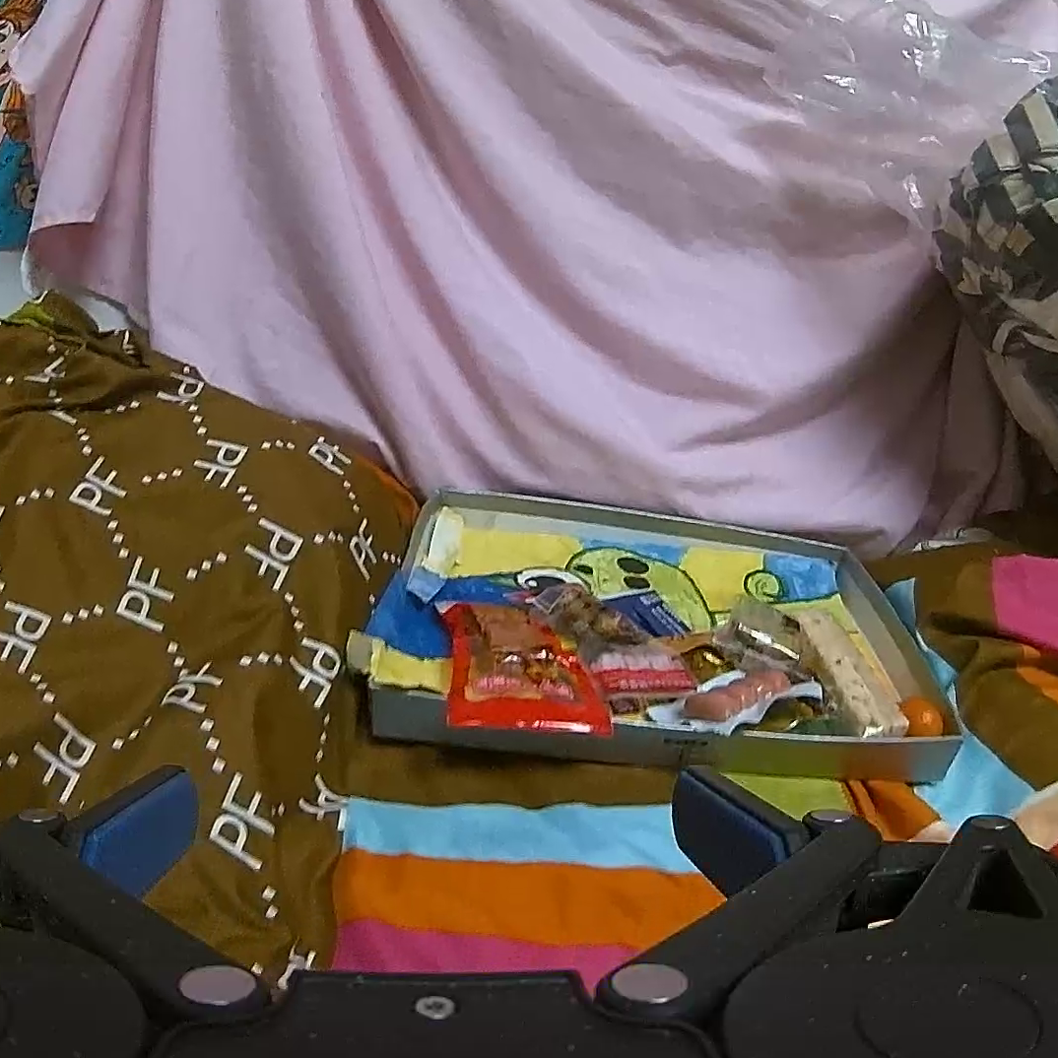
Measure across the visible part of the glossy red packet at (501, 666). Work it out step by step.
Real size ≈ 7.3 cm
Endpoints: (451, 664), (590, 672)
Size in the image = √((590 - 451)² + (672 - 664)²) = 139 px
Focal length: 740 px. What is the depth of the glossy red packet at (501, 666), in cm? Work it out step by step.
Depth = focal length · real size / size in the image = 740 · 7.3 / 139 = 38.9 cm
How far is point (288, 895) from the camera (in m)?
0.288
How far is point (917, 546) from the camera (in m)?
0.562
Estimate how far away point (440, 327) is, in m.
0.552
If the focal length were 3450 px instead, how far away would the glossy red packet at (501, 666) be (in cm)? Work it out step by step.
Depth = focal length · real size / size in the image = 3450 · 7.3 / 139 = 181.2 cm
